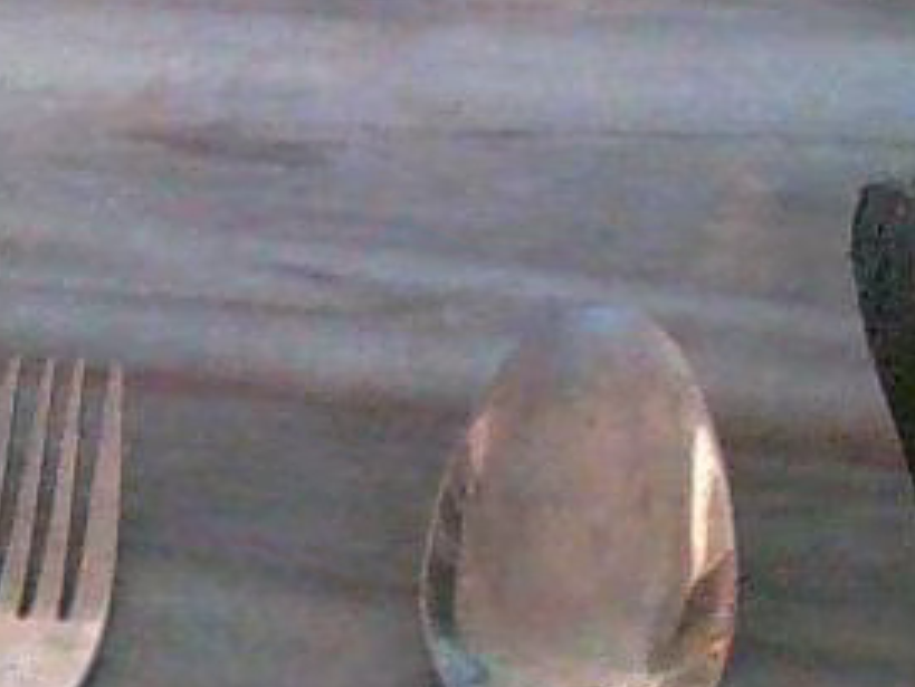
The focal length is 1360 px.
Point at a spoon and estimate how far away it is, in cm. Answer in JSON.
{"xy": [578, 541], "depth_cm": 19.3}
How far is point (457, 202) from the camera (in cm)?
26.8
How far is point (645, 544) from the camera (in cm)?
19.1
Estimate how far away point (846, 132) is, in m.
0.281
